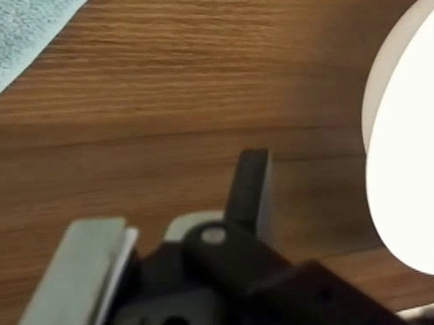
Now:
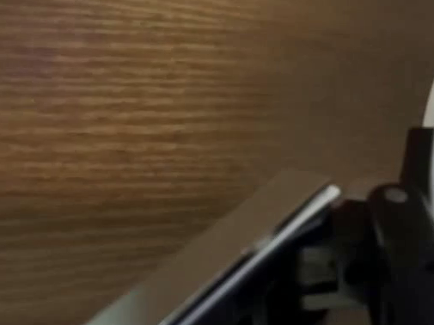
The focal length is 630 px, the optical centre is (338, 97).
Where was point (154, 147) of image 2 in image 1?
[252, 28]
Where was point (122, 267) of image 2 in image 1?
[229, 94]
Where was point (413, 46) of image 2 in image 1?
out of view
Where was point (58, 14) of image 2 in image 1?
out of view
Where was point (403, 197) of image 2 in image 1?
on the gripper
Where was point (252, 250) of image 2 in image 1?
on the gripper
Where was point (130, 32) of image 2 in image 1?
out of view
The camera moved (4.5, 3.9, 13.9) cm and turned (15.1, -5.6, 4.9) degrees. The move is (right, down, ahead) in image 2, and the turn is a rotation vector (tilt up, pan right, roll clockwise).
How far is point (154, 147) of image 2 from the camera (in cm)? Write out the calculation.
Same point in image 1: (252, 28)
Lens distortion: small
With the camera's turn undone = (252, 28) rotated by (-15.1, 5.6, -4.9) degrees = (316, 200)
Disparity in x = 316 − 154 = 162 px
Pixels from centre = 316 − 338 = -22 px
Depth = (focal length × move right − pixels from centre × move ahead) ÷ disparity = (630 × 4.5 − (-22) × 13.9) ÷ 162 = (2835 − (-305.8)) ÷ 162 = 3140.8 ÷ 162 = 19.4 cm
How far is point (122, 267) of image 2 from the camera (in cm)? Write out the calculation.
Same point in image 1: (229, 94)
Lens distortion: small
With the camera's turn undone = (229, 94) rotated by (-15.1, 5.6, -4.9) degrees = (296, 270)
Disparity in x = 296 − 122 = 174 px
Pixels from centre = 296 − 338 = -42 px
Depth = (focal length × move right − pixels from centre × move ahead) ÷ disparity = (630 × 4.5 − (-42) × 13.9) ÷ 174 = (2835 − (-583.8)) ÷ 174 = 3418.8 ÷ 174 = 19.6 cm
